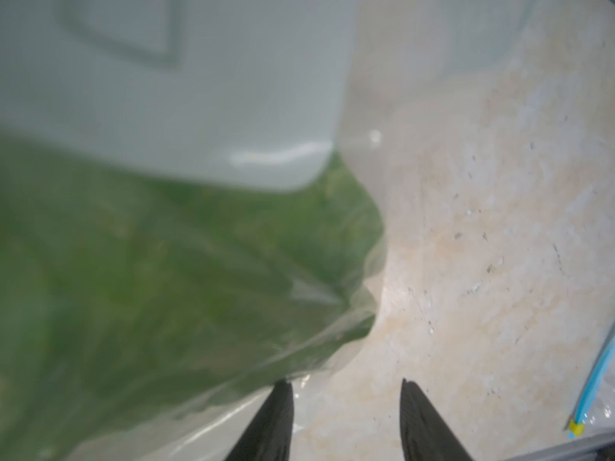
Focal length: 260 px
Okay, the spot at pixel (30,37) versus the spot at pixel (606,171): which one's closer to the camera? spot at pixel (30,37)
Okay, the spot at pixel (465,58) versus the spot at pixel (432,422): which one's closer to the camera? spot at pixel (432,422)
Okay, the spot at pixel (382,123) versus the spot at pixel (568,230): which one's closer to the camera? spot at pixel (382,123)
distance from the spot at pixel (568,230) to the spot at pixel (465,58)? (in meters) 0.139
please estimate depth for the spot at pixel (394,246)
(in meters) 0.139
